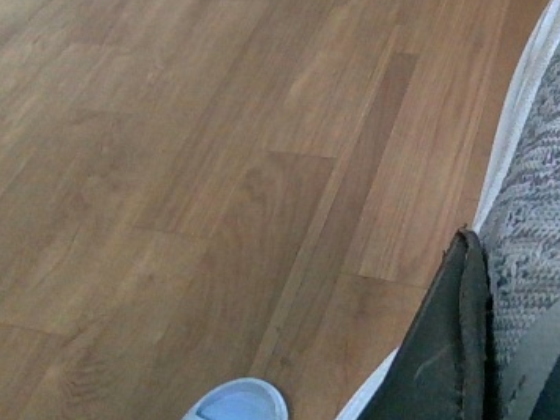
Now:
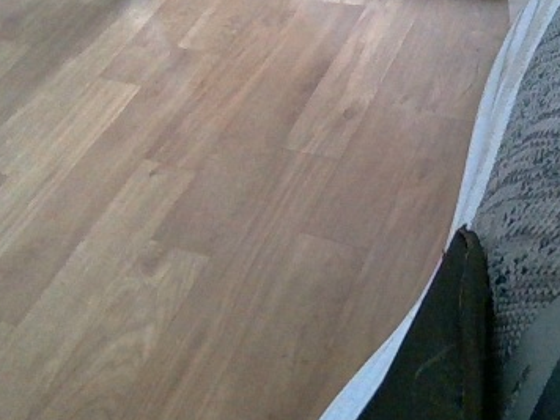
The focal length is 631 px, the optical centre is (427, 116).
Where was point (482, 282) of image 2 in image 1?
on the gripper
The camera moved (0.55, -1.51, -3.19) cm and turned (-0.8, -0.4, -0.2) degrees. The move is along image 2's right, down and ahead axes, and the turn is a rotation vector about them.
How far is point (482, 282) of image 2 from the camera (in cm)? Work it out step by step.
Match in image 1: it moves with the camera, so can't triangulate
Estimated depth ≈ 8.8 cm
